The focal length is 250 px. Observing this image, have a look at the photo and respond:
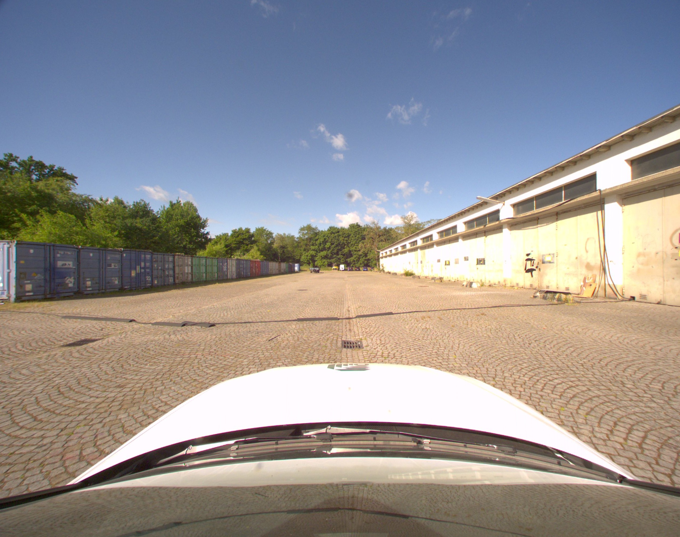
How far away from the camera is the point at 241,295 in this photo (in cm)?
1443

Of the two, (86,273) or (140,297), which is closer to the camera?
(140,297)

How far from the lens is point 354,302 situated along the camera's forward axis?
1085cm

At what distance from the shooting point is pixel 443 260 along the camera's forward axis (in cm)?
2526

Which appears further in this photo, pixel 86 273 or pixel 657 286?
pixel 86 273

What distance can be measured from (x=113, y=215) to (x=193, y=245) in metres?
14.1

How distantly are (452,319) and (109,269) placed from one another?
727 inches

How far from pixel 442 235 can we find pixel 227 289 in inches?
792

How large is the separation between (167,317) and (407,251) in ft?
114

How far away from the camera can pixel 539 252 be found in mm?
12809

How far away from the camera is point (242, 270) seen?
34.9 metres

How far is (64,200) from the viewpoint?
107 ft

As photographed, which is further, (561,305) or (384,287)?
(384,287)

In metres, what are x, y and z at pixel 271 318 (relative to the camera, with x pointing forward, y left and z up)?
(7.48, 2.15, -1.49)

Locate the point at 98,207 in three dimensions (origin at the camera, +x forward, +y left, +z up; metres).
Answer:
(36.56, 35.40, 8.51)

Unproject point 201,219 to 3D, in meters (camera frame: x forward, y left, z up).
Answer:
(56.09, 31.52, 10.26)

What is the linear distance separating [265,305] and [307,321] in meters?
3.65

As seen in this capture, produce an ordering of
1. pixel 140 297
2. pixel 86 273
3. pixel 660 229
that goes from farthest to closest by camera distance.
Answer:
pixel 86 273
pixel 140 297
pixel 660 229

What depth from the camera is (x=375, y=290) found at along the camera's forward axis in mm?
15733

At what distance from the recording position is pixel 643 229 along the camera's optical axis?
8335 millimetres

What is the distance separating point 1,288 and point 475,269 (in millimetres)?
25514

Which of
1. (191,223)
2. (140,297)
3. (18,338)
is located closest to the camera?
(18,338)

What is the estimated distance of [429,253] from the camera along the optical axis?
29301mm
